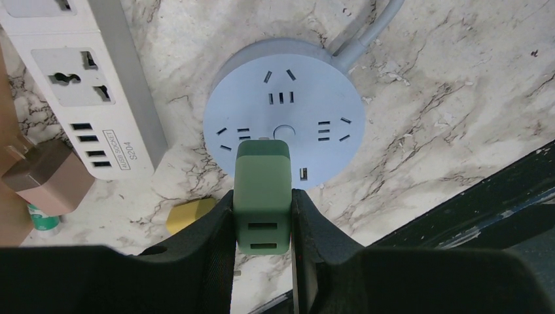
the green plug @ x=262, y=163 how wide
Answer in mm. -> Probably around 25 millimeters.
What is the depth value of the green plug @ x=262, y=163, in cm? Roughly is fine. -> That's 13 centimeters.
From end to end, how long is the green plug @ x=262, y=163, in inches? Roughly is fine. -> I'd say 2 inches.
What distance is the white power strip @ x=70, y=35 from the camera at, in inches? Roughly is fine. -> Somewhere near 6 inches.
